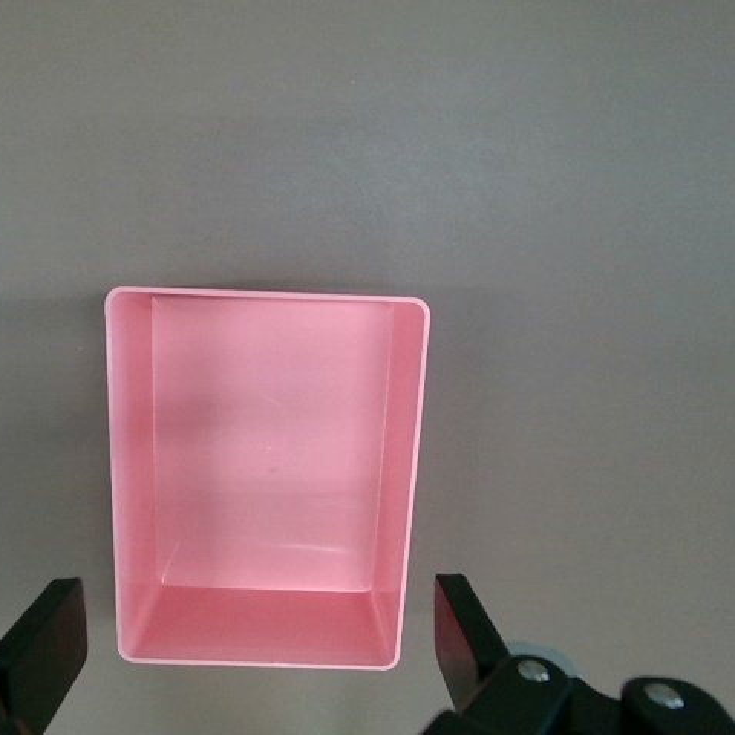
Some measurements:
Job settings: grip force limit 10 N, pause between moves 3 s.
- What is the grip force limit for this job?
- The grip force limit is 10 N.
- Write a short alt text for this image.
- Empty pink bin on a grey surface, seen from above by a gripper camera.
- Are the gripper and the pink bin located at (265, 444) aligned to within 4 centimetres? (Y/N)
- N.
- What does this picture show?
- An empty pink rectangular bin sits on a plain grey surface, with the black fingers of a gripper reaching in from the bottom of the view.
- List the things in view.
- Pink bin, black gripper fingers, grey surface
